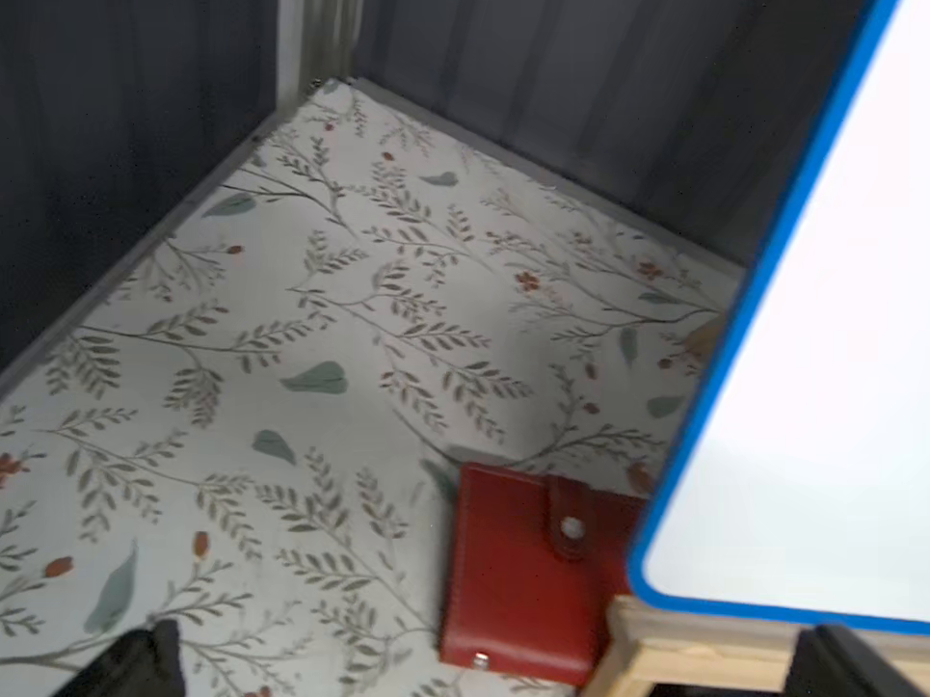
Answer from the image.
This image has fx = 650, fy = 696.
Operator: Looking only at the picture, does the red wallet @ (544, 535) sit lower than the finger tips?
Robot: no
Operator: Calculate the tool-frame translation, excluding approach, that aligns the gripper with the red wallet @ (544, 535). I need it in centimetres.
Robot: 3.1 centimetres right and 13.2 centimetres down
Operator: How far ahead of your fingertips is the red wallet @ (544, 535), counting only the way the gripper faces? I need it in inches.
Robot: 5.8 inches
